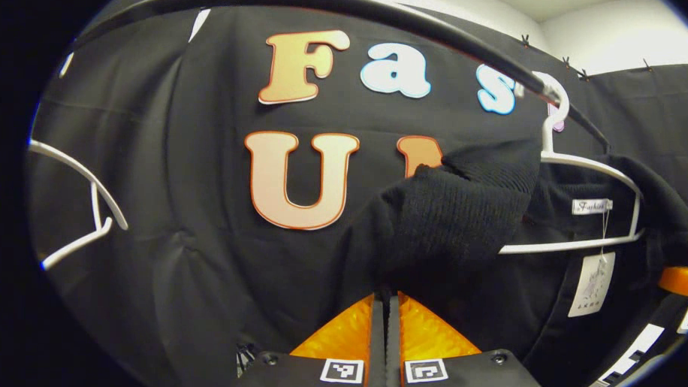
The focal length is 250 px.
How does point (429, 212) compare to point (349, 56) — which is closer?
point (429, 212)

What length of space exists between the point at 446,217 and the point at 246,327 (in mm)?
966

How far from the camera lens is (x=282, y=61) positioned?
0.670 metres

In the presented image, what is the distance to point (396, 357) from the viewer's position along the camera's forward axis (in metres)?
0.072

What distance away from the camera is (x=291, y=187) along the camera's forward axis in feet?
2.276

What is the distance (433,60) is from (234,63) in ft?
2.287

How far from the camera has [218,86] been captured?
2.165 feet

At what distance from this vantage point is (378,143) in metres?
0.678

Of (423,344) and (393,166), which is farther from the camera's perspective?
(393,166)

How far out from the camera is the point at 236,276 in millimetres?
749

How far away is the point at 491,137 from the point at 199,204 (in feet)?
3.162

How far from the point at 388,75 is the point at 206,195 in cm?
72.8

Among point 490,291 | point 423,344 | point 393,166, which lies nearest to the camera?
point 423,344

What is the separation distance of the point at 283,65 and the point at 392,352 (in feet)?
2.741

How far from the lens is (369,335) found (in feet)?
0.297

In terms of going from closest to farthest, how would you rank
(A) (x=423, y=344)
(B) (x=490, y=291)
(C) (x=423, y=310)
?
1. (A) (x=423, y=344)
2. (C) (x=423, y=310)
3. (B) (x=490, y=291)

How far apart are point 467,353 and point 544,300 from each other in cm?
17.5

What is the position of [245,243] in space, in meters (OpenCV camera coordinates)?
(-0.325, 0.180, 0.720)

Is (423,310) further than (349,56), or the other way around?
(349,56)

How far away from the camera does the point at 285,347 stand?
30.59 inches

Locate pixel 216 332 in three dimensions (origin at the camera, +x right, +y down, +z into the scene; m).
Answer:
(-0.477, 0.547, 0.624)

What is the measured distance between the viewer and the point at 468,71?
655 mm

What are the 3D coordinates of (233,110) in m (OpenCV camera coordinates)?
(-0.362, -0.287, 0.666)
